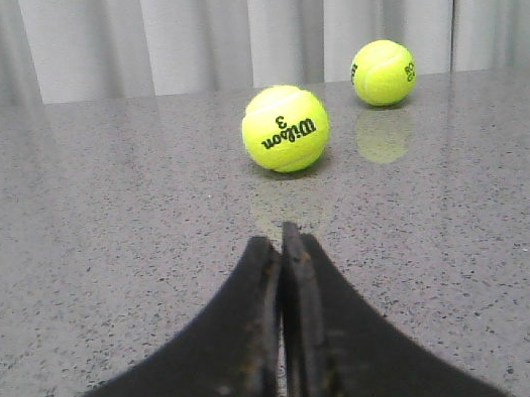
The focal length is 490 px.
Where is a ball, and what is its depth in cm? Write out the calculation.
Position in the image: (284, 128)
Edges: (241, 128), (329, 128)
Size in pixels = 329 - 241 = 88 px
Actual size ≈ 6.9 cm
Distance = focal length * actual size / size in pixels = 490 * 6.9 / 88 = 38.4 cm
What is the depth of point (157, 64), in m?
0.671
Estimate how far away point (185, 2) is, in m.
0.639
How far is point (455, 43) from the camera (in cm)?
64.4
